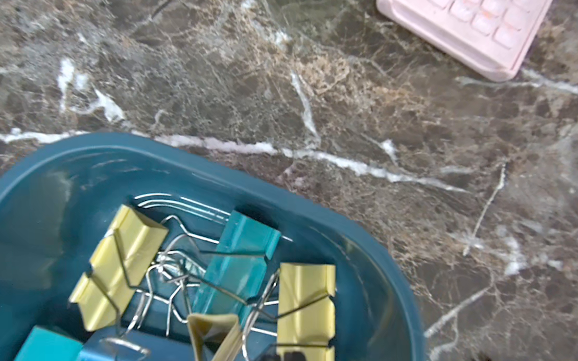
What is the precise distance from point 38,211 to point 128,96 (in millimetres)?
75

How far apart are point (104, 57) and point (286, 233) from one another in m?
0.13

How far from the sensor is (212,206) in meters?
0.18

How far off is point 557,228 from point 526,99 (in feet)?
0.22

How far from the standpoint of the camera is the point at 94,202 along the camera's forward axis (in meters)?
0.16

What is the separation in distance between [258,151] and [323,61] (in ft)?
0.19

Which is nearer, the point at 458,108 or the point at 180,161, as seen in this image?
the point at 180,161

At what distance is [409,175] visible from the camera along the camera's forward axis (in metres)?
0.19

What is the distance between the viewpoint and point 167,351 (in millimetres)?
167

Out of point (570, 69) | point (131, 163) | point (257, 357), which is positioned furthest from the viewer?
point (570, 69)

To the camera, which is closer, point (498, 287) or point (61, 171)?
point (61, 171)

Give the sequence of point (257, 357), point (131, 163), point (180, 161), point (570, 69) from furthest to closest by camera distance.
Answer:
point (570, 69) > point (257, 357) > point (131, 163) > point (180, 161)

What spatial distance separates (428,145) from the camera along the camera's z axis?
0.20m

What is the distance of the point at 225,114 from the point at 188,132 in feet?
0.07

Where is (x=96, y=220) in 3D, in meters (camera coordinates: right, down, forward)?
(-0.097, 0.018, 0.172)

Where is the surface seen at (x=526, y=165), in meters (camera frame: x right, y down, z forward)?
(0.130, -0.008, 0.199)

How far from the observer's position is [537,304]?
0.20 metres

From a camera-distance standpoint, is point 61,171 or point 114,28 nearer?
point 61,171

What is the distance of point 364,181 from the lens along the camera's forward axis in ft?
0.63

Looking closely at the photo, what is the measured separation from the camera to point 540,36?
20.4 centimetres

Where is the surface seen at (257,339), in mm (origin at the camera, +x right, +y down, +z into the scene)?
(-17, 76, 180)

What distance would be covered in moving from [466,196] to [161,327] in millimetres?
174

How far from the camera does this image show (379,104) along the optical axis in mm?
195
